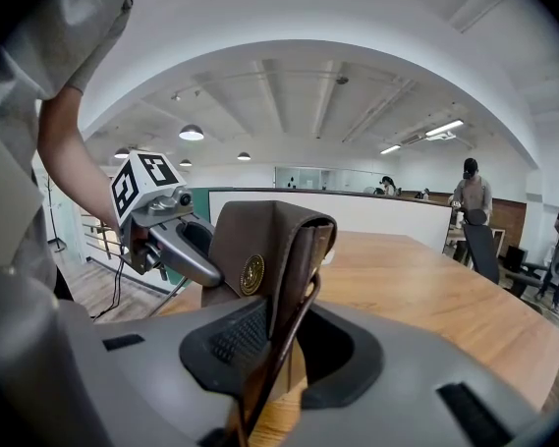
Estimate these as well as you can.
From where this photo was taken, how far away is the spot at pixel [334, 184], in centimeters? Maybe 578.7 centimeters.
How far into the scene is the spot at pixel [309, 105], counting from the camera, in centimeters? Looks like 379.4 centimeters.
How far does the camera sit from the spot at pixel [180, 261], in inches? I'd say 5.9 inches.
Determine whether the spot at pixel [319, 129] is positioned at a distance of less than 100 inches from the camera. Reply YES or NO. NO
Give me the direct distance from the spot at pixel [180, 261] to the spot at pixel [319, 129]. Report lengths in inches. 245.4 inches or so.
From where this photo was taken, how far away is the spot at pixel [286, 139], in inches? That's 219.7 inches.
